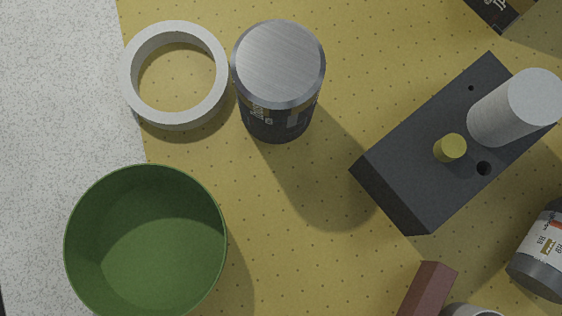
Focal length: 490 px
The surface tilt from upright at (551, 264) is 71 deg.
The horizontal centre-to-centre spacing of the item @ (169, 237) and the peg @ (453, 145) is 237 mm.
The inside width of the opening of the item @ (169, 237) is 119 mm.
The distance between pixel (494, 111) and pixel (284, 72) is 144 mm.
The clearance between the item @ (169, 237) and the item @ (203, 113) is 43 mm.
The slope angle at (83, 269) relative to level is 85 deg.
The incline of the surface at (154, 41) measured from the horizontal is 89 deg.
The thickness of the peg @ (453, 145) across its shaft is 19 mm.
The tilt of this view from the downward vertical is 10 deg.
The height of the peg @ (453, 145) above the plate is 19 mm.
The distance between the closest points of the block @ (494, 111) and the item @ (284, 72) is 52 mm.
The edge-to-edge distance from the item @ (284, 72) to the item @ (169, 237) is 63 mm.
